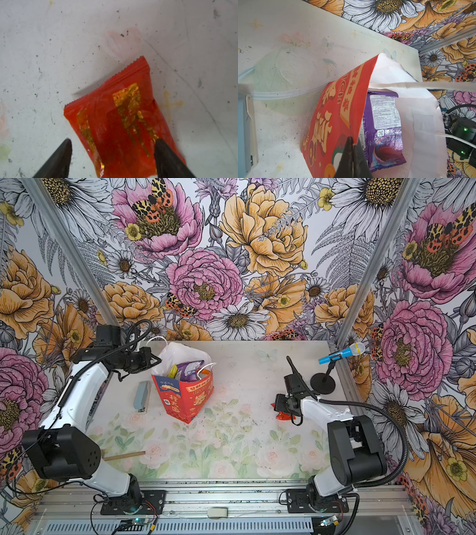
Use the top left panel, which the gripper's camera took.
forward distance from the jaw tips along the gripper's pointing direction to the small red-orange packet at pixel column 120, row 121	1.2cm
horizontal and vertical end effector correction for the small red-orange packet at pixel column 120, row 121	right 0.6cm / up 1.0cm
